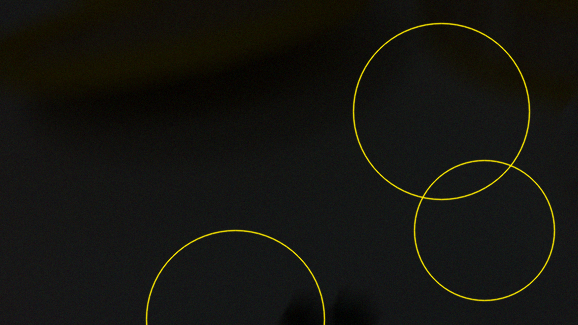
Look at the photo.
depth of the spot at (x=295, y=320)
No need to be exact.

4 inches

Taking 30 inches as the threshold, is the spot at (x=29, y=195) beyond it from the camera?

nope

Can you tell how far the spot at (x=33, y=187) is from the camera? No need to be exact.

15 inches

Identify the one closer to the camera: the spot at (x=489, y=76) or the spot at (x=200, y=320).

the spot at (x=200, y=320)

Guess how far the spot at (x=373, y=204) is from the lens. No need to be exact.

13 inches

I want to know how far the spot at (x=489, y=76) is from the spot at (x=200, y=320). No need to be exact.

9 inches

